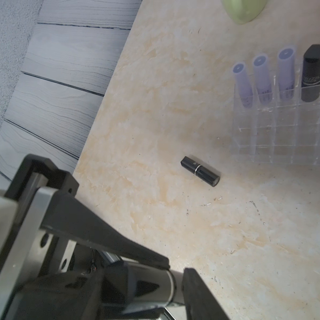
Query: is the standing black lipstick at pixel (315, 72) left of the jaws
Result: No.
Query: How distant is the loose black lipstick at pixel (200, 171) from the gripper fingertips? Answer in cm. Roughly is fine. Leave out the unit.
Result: 25
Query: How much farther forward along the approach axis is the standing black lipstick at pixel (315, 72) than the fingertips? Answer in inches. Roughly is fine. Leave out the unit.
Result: 6
